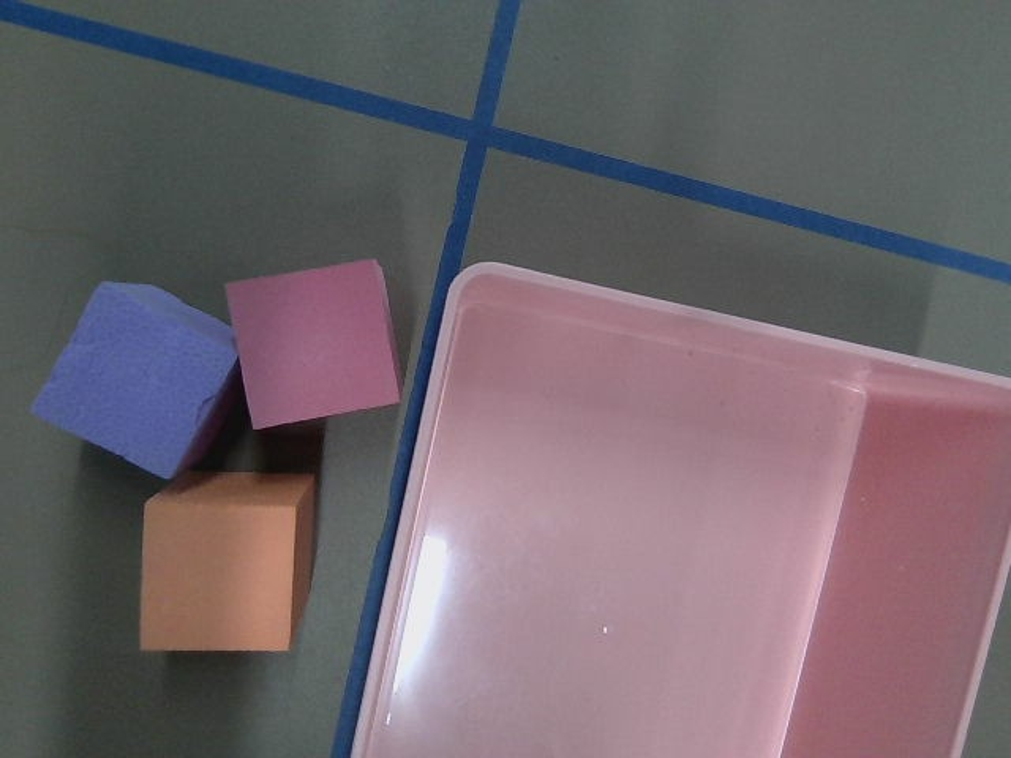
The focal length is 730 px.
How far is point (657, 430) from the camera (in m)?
0.375
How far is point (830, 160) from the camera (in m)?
0.376
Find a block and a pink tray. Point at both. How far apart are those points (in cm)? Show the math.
Block: at (313, 330), depth ~ 29.5 cm
Pink tray: at (697, 532), depth ~ 38.2 cm
Difference across the image ~ 20.5 cm
Depth difference = 38.2 - 29.5 = 8.7 cm
Distance = sqrt(difference across the image**2 + depth difference**2) = sqrt(20.5**2 + 8.7**2) = 22.3 cm
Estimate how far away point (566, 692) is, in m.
0.380
